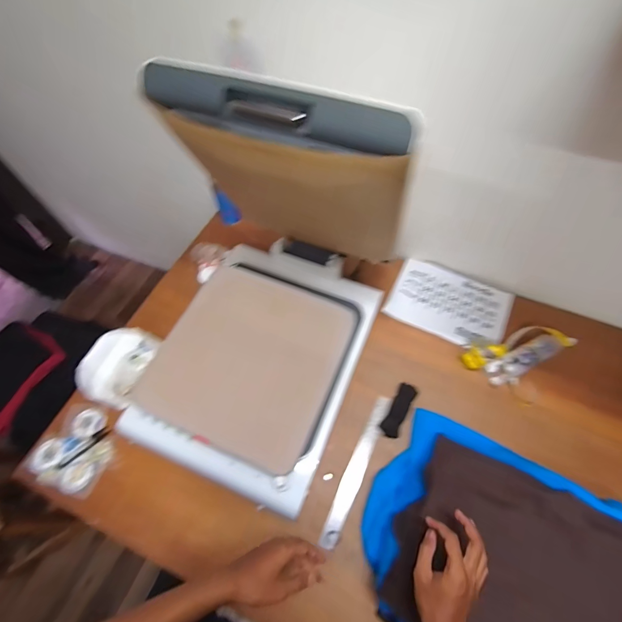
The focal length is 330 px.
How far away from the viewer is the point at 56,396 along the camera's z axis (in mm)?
1092

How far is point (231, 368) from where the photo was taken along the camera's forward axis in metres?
0.741

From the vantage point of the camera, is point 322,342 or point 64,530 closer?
point 322,342

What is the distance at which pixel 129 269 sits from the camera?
188.9 centimetres

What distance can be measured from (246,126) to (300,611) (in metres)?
0.884

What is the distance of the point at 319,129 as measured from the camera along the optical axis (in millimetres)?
445

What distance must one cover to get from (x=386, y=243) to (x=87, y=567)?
1.615m

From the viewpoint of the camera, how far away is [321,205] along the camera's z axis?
696 millimetres

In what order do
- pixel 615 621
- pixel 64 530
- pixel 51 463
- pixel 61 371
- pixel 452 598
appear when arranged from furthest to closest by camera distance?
pixel 64 530
pixel 61 371
pixel 51 463
pixel 615 621
pixel 452 598

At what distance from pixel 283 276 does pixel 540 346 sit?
0.643m

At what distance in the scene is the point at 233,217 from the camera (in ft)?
3.630

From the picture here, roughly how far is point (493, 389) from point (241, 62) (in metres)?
0.954

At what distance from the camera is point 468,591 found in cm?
46.1

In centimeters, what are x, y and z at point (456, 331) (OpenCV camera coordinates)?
(38.1, 5.3, 87.4)

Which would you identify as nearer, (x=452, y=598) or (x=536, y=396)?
(x=452, y=598)

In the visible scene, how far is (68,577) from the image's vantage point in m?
1.260

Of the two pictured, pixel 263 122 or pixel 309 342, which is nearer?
pixel 263 122

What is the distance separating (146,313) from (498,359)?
93.1cm

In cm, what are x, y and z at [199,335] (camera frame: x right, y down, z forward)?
(-25.5, 5.7, 76.5)

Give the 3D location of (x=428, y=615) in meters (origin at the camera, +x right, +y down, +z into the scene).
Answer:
(0.161, 0.417, 0.458)

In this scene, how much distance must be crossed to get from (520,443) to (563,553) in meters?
0.203

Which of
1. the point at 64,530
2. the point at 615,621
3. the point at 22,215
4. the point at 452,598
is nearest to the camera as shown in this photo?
the point at 452,598

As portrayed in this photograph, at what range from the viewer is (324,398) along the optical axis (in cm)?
71.0
